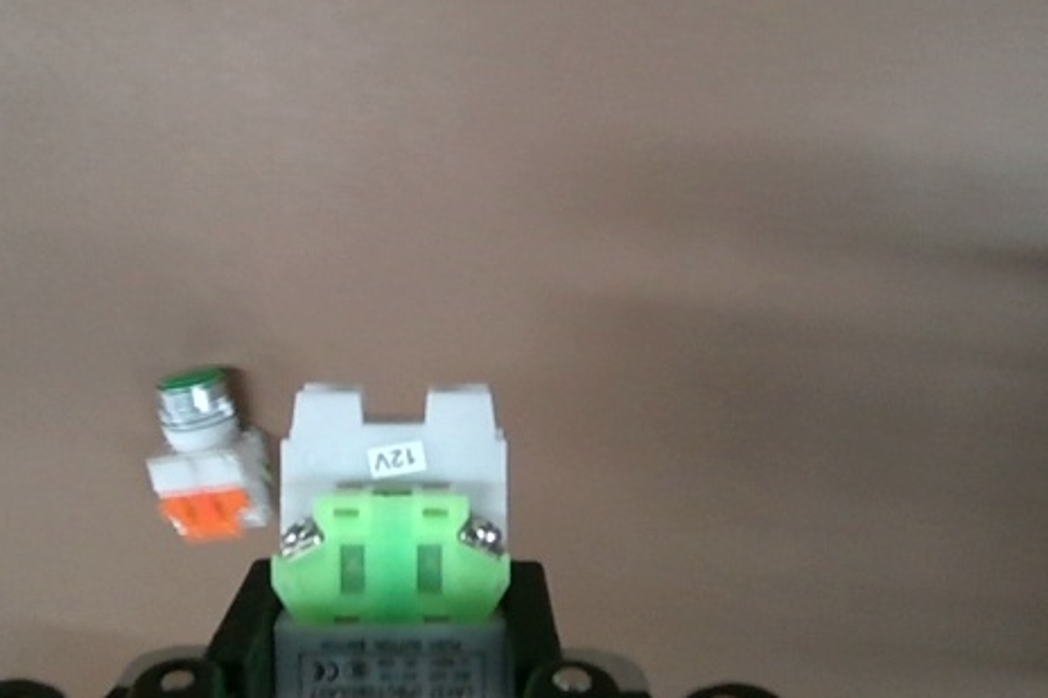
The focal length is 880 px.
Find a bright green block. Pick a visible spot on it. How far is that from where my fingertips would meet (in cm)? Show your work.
Where the fingertips would meet: at (394, 641), depth ≈ 16.4 cm
Bright green block: at (389, 561), depth ≈ 14.3 cm
Forward = object depth - fingertip depth = 14.3 - 16.4 = -2.1 cm
Right of the fingertips ≈ 0.0 cm
Down from the fingertips ≈ -2.1 cm
Distance = √(forward² + right² + down²) = √((-2.1)² + 0.0² + (-2.1)²) = 3.0 cm
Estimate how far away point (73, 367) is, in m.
0.362
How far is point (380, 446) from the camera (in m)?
0.154
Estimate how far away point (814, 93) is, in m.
0.311
